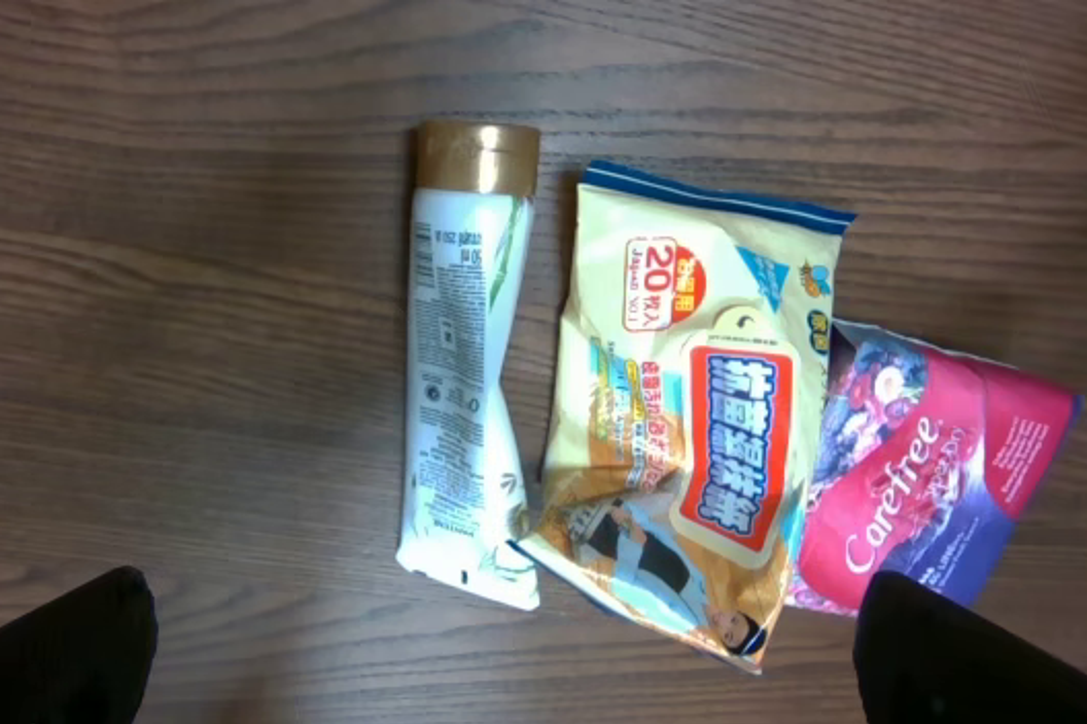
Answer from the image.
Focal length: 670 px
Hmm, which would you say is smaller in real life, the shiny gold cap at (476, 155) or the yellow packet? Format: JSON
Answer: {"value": "shiny gold cap"}
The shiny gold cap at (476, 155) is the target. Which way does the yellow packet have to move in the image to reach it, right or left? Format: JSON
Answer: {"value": "left"}
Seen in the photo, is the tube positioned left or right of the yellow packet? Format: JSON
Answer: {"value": "left"}
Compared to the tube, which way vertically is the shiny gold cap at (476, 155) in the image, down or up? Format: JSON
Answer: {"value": "up"}
